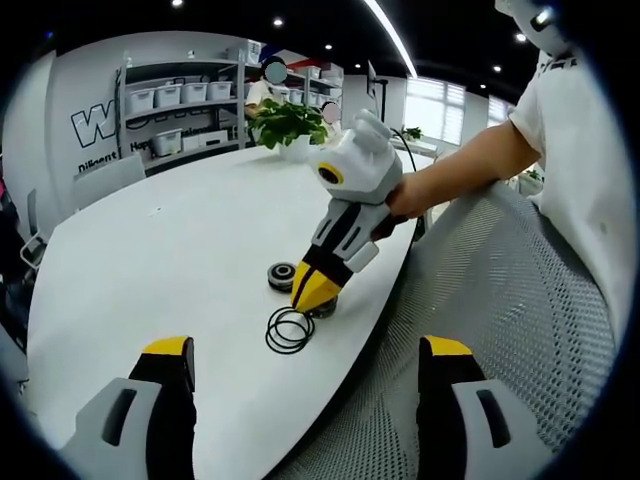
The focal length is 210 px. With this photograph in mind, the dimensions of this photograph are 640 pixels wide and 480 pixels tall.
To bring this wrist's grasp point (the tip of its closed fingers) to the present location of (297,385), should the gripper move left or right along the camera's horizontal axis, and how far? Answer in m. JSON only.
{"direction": "left", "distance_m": 0.022}

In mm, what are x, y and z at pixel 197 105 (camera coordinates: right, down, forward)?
(-1283, -1481, 1644)

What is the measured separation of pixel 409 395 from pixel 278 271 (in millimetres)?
209

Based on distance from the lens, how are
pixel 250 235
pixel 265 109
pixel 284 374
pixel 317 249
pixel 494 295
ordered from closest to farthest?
pixel 494 295 < pixel 284 374 < pixel 317 249 < pixel 250 235 < pixel 265 109

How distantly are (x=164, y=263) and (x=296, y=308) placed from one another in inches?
10.15

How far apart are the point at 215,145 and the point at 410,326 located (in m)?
2.661

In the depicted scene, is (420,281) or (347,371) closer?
(347,371)

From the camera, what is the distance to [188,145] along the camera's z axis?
78.01 inches

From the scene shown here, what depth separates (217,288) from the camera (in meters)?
0.262

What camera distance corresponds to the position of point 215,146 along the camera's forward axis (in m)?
2.155

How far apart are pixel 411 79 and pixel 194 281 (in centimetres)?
627.2

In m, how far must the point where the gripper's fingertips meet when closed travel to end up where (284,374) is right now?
0.093

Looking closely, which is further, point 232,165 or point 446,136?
point 446,136

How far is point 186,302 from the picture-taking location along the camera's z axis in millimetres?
233

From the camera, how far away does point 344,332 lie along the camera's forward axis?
21.7 centimetres

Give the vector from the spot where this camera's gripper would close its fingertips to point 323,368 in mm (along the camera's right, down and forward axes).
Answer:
(3, 63, 65)

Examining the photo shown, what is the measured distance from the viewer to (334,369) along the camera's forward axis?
179 mm

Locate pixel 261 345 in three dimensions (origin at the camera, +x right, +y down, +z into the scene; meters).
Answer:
(-0.058, 0.106, 0.197)

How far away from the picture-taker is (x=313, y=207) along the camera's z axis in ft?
1.604

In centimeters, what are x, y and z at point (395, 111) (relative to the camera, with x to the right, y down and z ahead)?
(206.2, -348.2, 452.4)

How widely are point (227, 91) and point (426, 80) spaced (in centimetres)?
495.4

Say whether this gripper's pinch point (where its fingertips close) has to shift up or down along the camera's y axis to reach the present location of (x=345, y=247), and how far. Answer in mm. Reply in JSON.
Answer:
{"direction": "up", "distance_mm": 55}

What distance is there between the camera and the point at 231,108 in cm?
238.6

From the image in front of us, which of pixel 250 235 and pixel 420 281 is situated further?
pixel 250 235

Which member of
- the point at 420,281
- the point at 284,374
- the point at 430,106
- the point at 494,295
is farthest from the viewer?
the point at 430,106

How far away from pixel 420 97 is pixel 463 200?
230.18 inches

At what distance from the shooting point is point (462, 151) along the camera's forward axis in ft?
0.728
